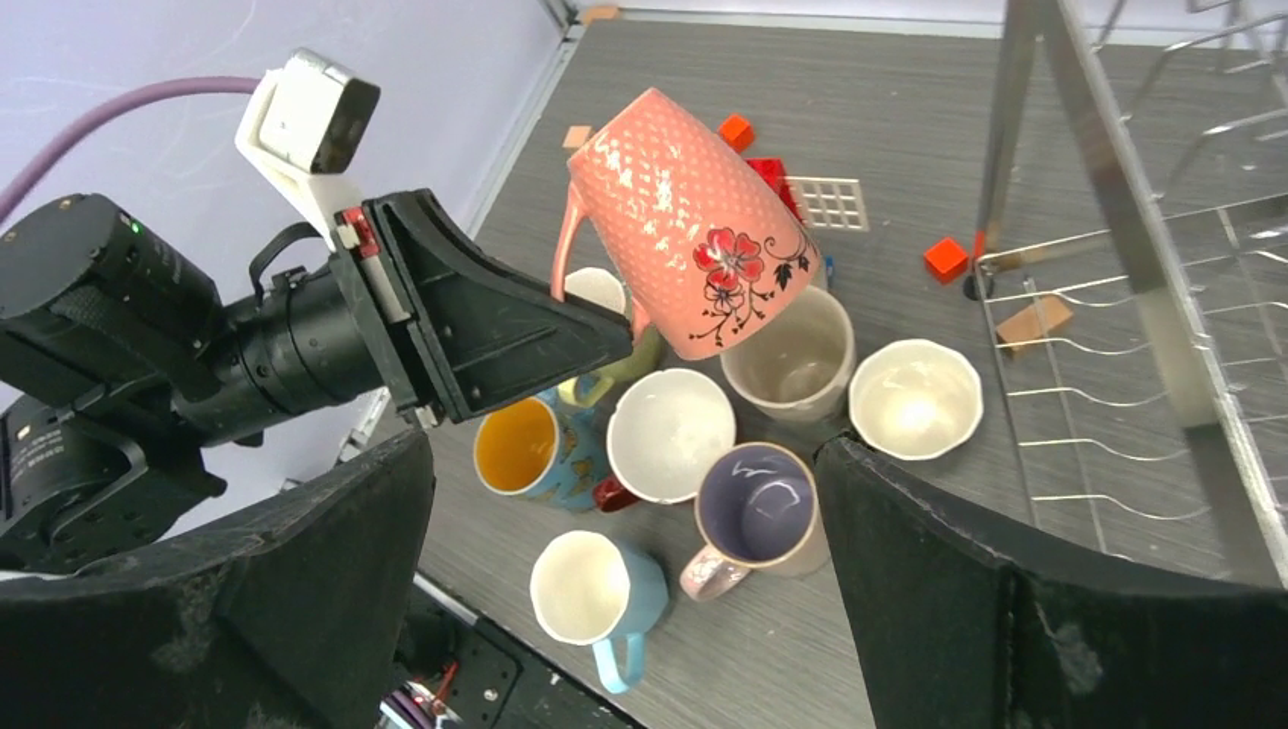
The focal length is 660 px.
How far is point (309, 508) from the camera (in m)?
0.10
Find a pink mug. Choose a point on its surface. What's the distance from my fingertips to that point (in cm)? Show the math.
Where the fingertips would meet: pixel (622, 452), depth: about 14.9 cm
Pink mug: pixel (713, 251), depth: about 26.8 cm
Forward = object depth - fingertip depth = 26.8 - 14.9 = 11.9 cm
Right of the fingertips: about 3.4 cm
Down from the fingertips: about -6.7 cm
Straight-line distance = sqrt(forward^2 + right^2 + down^2) = sqrt(11.9^2 + 3.4^2 + (-6.7)^2) = 14.1 cm
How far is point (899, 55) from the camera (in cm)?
66.2
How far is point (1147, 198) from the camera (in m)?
0.18
